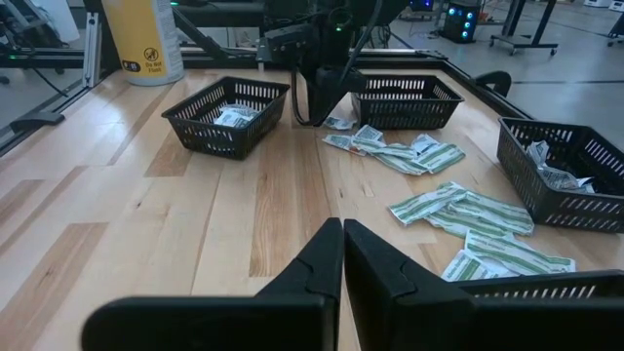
What margin of depth does the spot at (266, 74) have over the spot at (161, 247)?
a. 40.5 centimetres
b. 25.7 centimetres
a
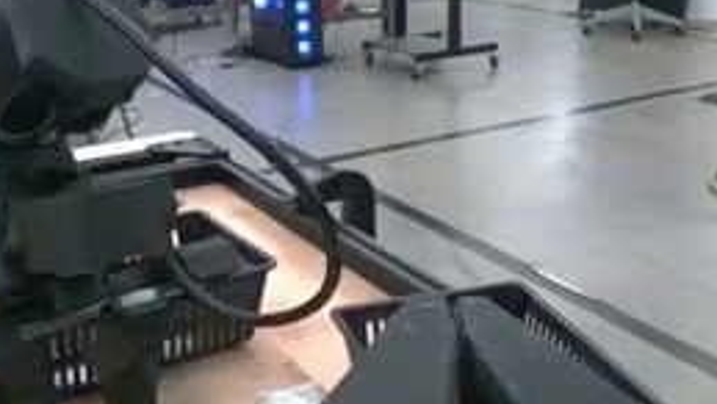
What margin of depth does the spot at (300, 45) have over the spot at (657, 167)?
a. 71.6 centimetres
b. 143.8 centimetres
c. 35.6 centimetres
b
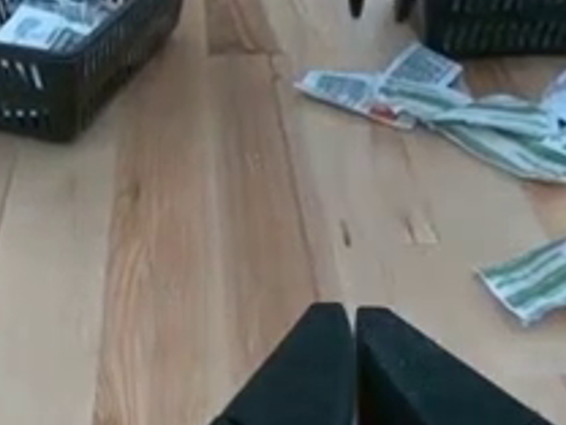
What margin of depth does the spot at (360, 246) have over the spot at (259, 396)?
a. 27.4 centimetres
b. 16.5 centimetres
c. 9.9 centimetres
d. 45.5 centimetres
a
